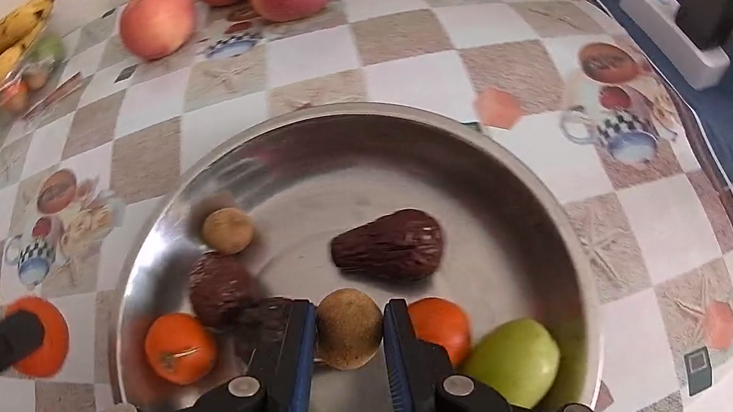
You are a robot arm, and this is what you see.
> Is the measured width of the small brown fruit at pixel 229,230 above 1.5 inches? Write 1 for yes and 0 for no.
0
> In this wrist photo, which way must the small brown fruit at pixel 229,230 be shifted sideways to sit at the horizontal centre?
Right.
